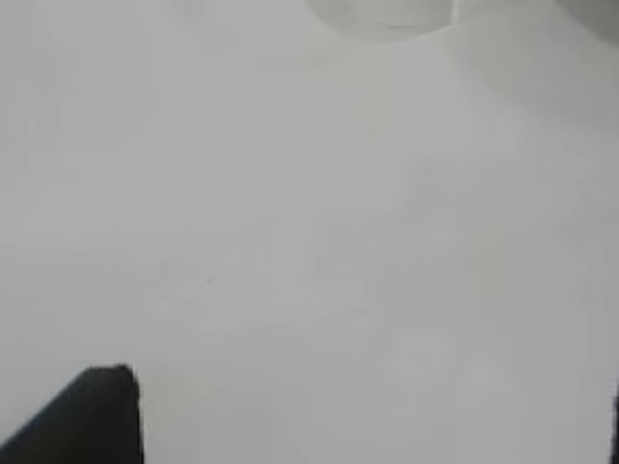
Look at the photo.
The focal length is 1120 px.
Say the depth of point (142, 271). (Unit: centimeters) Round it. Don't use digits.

forty centimetres

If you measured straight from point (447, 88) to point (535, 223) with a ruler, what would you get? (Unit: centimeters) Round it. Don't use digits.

seven centimetres

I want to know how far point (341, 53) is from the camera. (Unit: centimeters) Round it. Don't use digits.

forty-five centimetres

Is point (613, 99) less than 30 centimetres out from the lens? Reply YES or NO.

NO

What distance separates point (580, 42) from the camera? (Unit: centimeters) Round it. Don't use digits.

forty-five centimetres

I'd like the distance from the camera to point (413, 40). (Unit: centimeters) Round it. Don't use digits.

forty-five centimetres

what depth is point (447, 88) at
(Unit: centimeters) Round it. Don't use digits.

forty-four centimetres

